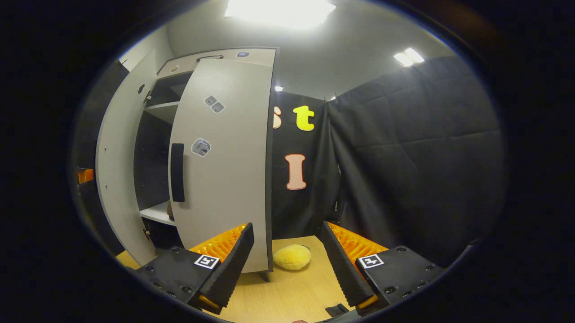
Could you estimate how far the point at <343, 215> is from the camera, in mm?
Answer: 995
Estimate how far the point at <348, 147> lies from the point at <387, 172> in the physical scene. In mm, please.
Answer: 391
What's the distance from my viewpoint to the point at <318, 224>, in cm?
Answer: 112.9
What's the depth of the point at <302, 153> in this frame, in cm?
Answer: 117.8
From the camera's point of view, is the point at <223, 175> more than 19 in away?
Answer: no
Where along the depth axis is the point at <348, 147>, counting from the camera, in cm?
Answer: 100.8
